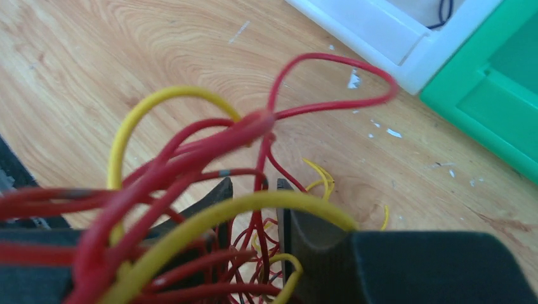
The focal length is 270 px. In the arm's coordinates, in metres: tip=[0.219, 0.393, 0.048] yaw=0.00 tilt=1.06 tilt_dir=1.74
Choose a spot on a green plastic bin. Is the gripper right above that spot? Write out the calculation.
Green plastic bin: at (481, 92)
Going straight down, the gripper lands at: (272, 187)
Offset right in the image ≈ 0.106 m
Offset up in the image ≈ 0.039 m
Image right, in the arm's axes = (cos(yaw), sin(yaw)) = (cos(0.00), sin(0.00)) = (1.000, 0.000)
Image up, in the arm's axes = (-sin(yaw), cos(yaw)) = (0.000, 1.000)
Move = offset right × image right + offset up × image up = 0.106 × (1.000, 0.000) + 0.039 × (0.000, 1.000) = (0.106, 0.039) m
Goal = tip + move = (0.219, 0.393) + (0.106, 0.039) = (0.325, 0.432) m
Distance to move = √(0.106² + 0.039²) = 0.113 m
Lined up (within 0.02 m)? 0.113 ≥ 0.02, so no
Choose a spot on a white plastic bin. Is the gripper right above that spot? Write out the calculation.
White plastic bin: at (380, 26)
Going straight down, the gripper lands at: (272, 187)
Offset right in the image ≈ 0.068 m
Offset up in the image ≈ 0.078 m
Image right, in the arm's axes = (cos(yaw), sin(yaw)) = (cos(0.00), sin(0.00)) = (1.000, 0.000)
Image up, in the arm's axes = (-sin(yaw), cos(yaw)) = (0.000, 1.000)
Move = offset right × image right + offset up × image up = 0.068 × (1.000, 0.000) + 0.078 × (0.000, 1.000) = (0.068, 0.078) m
Goal = tip + move = (0.219, 0.393) + (0.068, 0.078) = (0.287, 0.471) m
Distance to move = √(0.068² + 0.078²) = 0.103 m
Lined up (within 0.02 m)? 0.103 ≥ 0.02, so no
